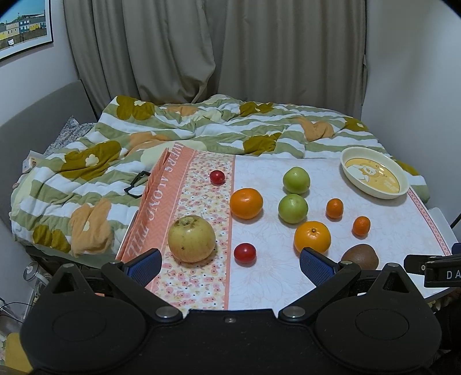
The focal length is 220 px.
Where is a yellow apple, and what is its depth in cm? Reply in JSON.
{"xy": [191, 238], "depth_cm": 29.2}
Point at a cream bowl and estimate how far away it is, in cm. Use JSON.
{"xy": [402, 189], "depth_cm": 40.4}
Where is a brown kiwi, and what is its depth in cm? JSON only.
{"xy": [360, 256], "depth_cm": 27.3}
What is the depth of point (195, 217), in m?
0.319
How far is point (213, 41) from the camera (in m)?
1.137
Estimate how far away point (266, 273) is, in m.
0.305
